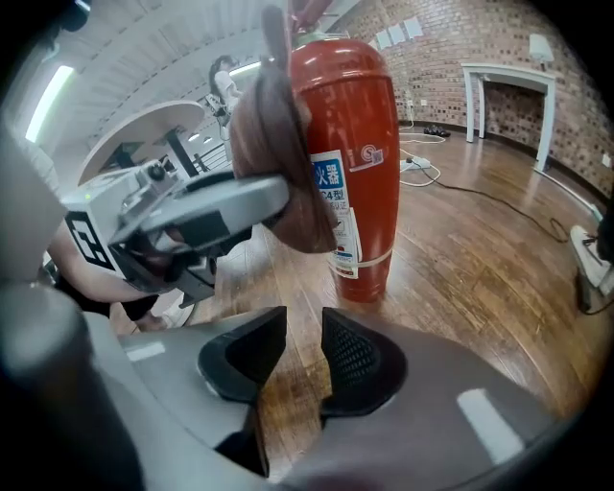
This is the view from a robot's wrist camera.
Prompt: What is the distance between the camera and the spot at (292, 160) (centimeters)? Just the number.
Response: 9.9

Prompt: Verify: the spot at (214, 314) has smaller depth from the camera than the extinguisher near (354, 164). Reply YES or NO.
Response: NO

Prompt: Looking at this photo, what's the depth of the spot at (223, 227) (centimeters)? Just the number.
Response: 10.0

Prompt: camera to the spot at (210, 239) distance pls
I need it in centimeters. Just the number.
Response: 10.1

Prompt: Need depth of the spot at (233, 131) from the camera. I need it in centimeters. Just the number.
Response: 8.9

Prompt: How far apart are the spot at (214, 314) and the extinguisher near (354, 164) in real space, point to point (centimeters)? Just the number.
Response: 54.0

